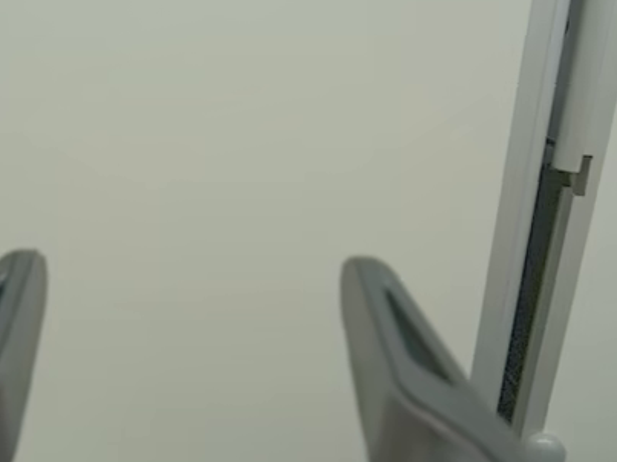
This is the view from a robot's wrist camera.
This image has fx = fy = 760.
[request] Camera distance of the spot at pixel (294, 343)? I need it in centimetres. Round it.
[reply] I'd estimate 68 centimetres.
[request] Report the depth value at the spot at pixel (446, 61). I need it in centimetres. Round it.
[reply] Close to 62 centimetres.
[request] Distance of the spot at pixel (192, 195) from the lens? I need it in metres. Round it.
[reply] Looks like 0.64 metres.
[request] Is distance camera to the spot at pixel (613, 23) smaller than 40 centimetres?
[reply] No
